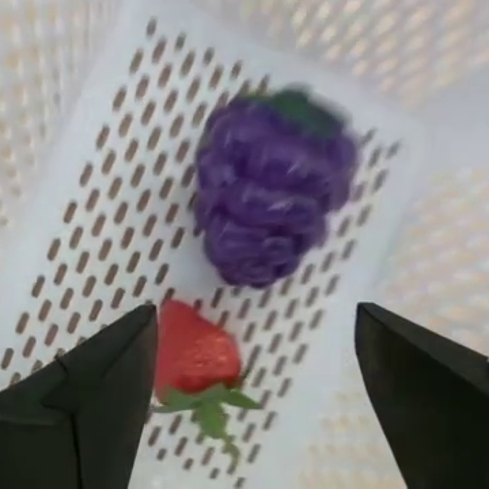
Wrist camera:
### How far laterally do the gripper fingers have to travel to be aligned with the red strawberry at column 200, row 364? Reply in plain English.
Something like 15 mm to the left.

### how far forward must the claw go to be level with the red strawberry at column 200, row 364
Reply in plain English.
The red strawberry at column 200, row 364 is 26 mm ahead.

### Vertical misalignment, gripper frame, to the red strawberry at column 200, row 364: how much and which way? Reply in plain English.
Approximately 31 mm down.

